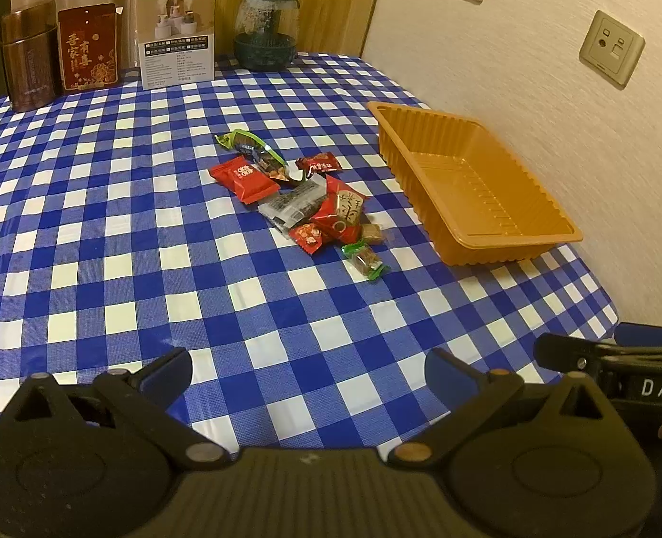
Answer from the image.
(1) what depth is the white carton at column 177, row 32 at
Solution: 45.2 cm
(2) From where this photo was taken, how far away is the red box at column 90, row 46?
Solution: 41.1 cm
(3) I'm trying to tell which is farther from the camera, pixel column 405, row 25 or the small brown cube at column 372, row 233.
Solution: pixel column 405, row 25
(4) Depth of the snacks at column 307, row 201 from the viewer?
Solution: 35.1 cm
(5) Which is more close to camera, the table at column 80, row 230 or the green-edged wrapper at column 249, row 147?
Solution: the table
